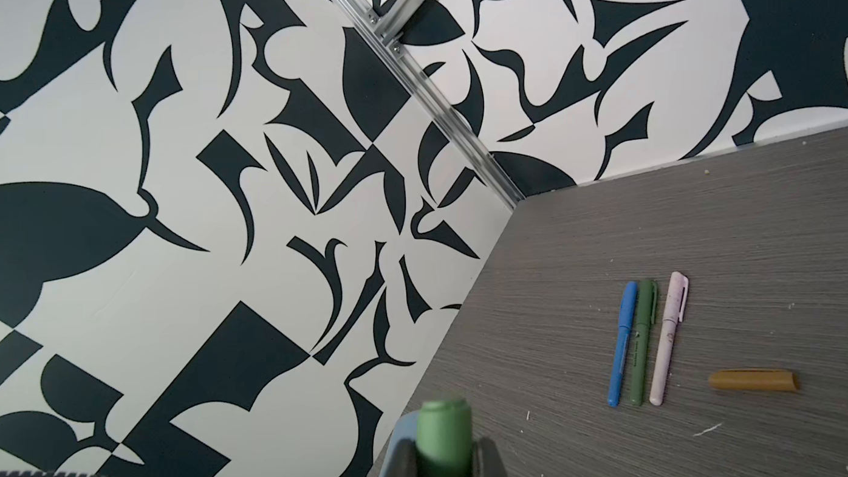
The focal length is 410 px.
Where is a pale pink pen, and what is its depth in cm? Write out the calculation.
Position in the image: (668, 340)
Endpoints: (656, 406), (681, 273)
Span in the image = √((681 - 656)² + (406 - 273)²) = 135 px
Actual span ≈ 13.5 cm
Depth = focal length × actual span / span in the image = 410 × 13.5 / 135 = 41.0 cm
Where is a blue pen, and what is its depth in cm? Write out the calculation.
Position in the image: (621, 343)
Endpoints: (612, 406), (631, 281)
Span in the image = √((631 - 612)² + (406 - 281)²) = 126 px
Actual span ≈ 13.5 cm
Depth = focal length × actual span / span in the image = 410 × 13.5 / 126 = 43.9 cm
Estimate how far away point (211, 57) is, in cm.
61.2
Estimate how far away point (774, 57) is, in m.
0.452
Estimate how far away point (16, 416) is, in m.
0.468
